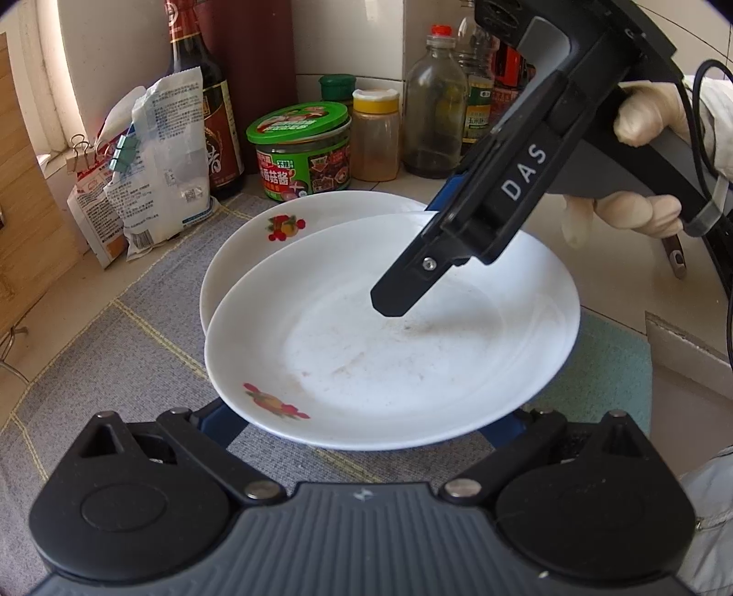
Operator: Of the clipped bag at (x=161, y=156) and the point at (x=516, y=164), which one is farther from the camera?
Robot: the clipped bag at (x=161, y=156)
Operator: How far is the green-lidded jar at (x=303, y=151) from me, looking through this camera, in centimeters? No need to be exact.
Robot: roughly 28 cm
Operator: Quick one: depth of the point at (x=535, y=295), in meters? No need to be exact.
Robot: roughly 0.14 m
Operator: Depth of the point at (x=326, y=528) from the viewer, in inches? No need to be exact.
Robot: roughly 2 in
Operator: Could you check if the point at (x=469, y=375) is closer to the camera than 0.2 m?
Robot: yep
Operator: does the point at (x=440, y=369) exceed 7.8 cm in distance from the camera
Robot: yep
